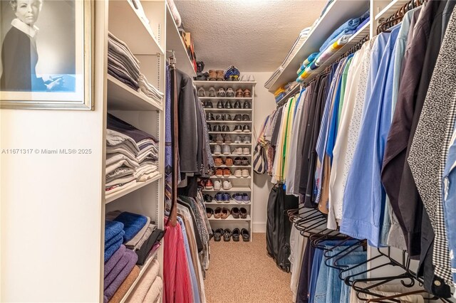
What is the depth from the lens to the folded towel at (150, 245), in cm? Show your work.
Edges: (161, 229), (136, 264)
Real size parallel to the image plane ≈ 18.1 cm
Size in pixels = sqrt((161 - 136)^2 + (264 - 229)^2) = 43 px
Focal length ≈ 210 px
Depth = focal length * real size / size in pixels = 210 * 18.1 / 43 = 88.4 cm
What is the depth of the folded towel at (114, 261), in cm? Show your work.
Edges: (125, 246), (103, 274)
Real size parallel to the image plane ≈ 11.1 cm
Size in pixels = sqrt((125 - 103)^2 + (274 - 246)^2) = 36 px
Depth = focal length * real size / size in pixels = 210 * 11.1 / 36 = 64.8 cm
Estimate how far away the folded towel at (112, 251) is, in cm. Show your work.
Edges: (122, 238), (104, 258)
Real size parallel to the image plane ≈ 8.7 cm
Size in pixels = sqrt((122 - 104)^2 + (258 - 238)^2) = 27 px
Depth = focal length * real size / size in pixels = 210 * 8.7 / 27 = 67.7 cm
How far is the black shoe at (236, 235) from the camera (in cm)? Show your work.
Edges: (236, 228), (235, 241)
Real size parallel to the image plane ≈ 17.0 cm
Size in pixels = sqrt((236 - 235)^2 + (241 - 228)^2) = 13 px
Depth = focal length * real size / size in pixels = 210 * 17.0 / 13 = 274.6 cm
